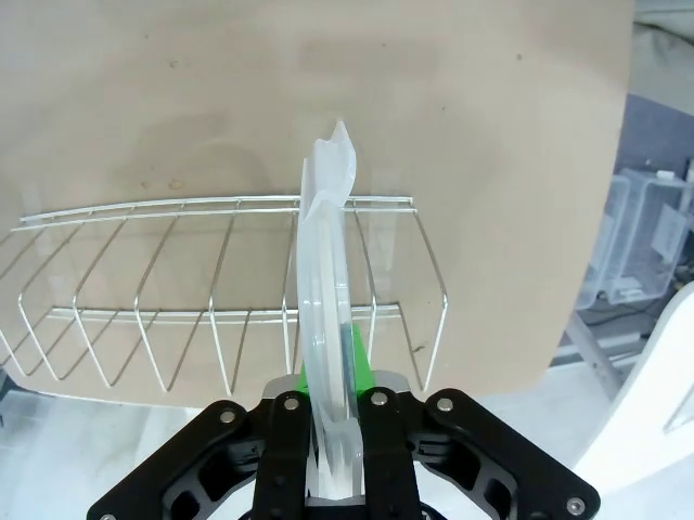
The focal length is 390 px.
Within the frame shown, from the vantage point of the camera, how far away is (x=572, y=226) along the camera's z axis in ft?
0.894

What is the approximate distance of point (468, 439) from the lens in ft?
0.295

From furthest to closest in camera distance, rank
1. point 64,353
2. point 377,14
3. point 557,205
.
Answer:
1. point 64,353
2. point 557,205
3. point 377,14

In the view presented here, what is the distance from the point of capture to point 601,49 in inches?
7.96

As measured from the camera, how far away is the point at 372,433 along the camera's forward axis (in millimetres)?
92

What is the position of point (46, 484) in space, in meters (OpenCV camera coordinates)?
(-1.181, 0.844, 1.012)

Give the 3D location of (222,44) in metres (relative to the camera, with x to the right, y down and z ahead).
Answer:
(-0.075, -0.130, 0.197)

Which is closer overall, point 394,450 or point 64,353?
point 394,450

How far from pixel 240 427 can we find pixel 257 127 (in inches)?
7.20

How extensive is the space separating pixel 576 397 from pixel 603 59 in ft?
5.860

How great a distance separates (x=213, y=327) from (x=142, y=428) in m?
1.345

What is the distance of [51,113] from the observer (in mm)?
200

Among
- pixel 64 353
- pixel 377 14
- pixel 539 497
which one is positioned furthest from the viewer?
pixel 64 353

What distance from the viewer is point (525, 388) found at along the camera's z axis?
1.191 feet

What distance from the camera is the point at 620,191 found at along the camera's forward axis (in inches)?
45.26

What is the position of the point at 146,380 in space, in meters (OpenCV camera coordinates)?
(-0.191, 0.107, 0.324)

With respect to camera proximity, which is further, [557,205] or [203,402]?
[203,402]

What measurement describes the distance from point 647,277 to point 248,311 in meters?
1.778

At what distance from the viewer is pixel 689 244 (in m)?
1.352

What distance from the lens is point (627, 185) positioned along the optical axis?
3.735ft

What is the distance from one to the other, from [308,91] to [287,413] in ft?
0.602

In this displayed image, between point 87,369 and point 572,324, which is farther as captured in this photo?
point 572,324

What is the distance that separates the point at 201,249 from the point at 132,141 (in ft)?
0.293
